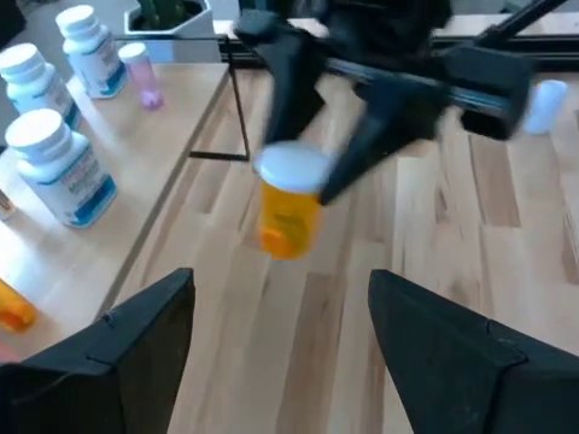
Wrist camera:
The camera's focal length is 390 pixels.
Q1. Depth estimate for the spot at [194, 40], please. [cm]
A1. The spot at [194, 40] sits about 56.0 centimeters away.

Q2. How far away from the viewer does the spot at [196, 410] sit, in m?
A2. It's about 0.349 meters away.

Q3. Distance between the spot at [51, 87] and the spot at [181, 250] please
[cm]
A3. Just about 22.1 centimeters.

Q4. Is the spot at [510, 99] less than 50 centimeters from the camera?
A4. Yes.

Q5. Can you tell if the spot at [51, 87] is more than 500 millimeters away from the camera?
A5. No.

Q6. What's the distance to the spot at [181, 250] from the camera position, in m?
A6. It's roughly 0.465 meters from the lens.

